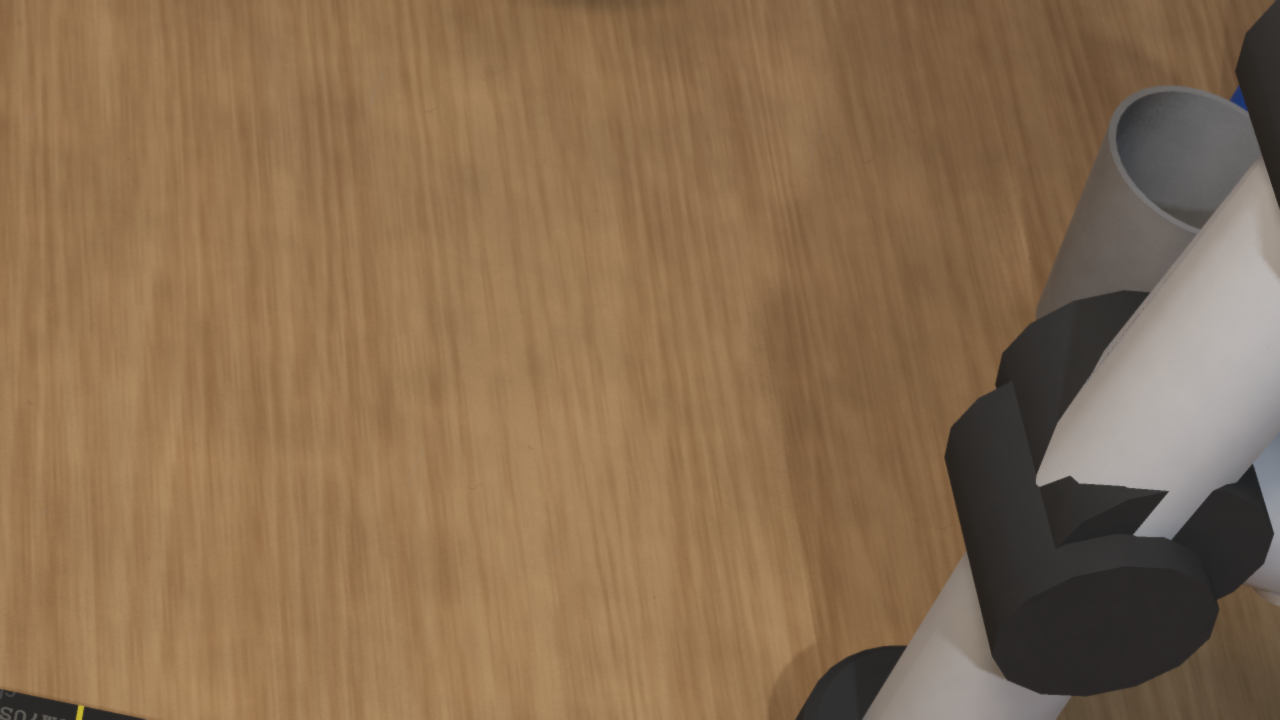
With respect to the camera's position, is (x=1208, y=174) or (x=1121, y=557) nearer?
(x=1121, y=557)

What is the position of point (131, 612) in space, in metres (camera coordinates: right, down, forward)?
(-0.174, 0.086, 1.285)

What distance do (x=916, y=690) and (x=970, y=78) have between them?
401 millimetres

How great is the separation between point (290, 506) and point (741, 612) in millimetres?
168

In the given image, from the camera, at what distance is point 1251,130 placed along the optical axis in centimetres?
146.2

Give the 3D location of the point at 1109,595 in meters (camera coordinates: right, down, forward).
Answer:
(0.146, 0.073, 1.170)

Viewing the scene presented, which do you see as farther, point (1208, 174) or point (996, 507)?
point (1208, 174)

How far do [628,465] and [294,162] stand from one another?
0.582ft

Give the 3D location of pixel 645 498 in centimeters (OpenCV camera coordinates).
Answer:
(0.2, 5.1, 138.6)

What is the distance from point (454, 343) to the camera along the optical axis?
4.612 ft

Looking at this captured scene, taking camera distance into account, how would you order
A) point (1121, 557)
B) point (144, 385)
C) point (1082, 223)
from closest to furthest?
point (1121, 557)
point (144, 385)
point (1082, 223)

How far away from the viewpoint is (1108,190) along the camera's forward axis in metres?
1.429

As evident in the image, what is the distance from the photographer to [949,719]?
1251 millimetres

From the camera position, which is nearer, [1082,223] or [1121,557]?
[1121,557]

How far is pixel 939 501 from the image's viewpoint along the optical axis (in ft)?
4.688

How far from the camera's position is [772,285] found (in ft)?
4.837

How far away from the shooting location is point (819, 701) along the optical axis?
1.306 m

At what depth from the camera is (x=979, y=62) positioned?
1.593 m

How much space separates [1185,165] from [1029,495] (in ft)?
1.101

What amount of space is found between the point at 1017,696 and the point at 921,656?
38 mm

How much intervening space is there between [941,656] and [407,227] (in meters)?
0.308

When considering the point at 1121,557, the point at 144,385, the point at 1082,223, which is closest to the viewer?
the point at 1121,557

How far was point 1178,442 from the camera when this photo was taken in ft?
3.730
